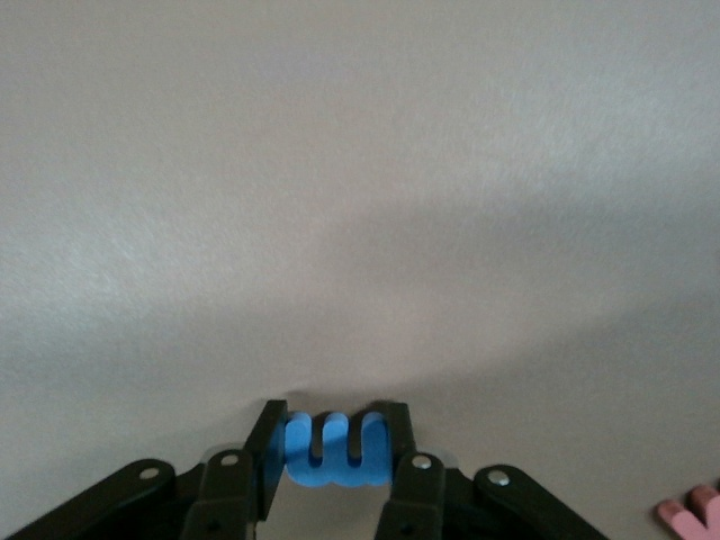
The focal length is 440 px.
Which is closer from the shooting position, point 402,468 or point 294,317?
point 402,468

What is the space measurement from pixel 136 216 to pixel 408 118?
10.5cm

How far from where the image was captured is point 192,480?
115 mm

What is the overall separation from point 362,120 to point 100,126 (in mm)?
95

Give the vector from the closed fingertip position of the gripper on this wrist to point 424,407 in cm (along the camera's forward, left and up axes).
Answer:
(0.0, -3.3, 1.2)

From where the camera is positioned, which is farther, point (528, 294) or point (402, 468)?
point (528, 294)

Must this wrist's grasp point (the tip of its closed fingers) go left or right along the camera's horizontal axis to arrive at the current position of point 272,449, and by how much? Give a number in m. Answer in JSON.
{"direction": "left", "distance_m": 0.018}

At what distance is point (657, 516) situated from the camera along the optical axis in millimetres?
168

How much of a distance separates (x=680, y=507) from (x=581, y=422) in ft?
0.156

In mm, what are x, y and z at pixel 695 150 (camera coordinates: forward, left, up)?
(159, -122, 46)

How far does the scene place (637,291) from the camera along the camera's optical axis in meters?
0.162

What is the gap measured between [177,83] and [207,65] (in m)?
0.013

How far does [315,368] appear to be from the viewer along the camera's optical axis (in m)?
0.163

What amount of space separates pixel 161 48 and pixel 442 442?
178 mm

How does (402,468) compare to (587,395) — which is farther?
(587,395)

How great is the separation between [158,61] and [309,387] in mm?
131

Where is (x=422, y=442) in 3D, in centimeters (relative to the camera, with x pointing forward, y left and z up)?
(16.5, -2.2, -6.4)

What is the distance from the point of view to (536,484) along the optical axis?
0.107m

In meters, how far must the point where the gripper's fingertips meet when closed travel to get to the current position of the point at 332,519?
0.032

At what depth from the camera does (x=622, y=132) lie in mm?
158

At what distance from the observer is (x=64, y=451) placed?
0.164m

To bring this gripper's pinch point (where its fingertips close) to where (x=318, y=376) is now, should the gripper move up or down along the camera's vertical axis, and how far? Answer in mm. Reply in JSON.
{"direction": "up", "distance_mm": 24}

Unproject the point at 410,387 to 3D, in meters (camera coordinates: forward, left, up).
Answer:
(0.164, -0.017, -0.042)

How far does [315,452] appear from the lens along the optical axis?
0.518 ft

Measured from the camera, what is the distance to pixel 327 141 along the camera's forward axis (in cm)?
15.7
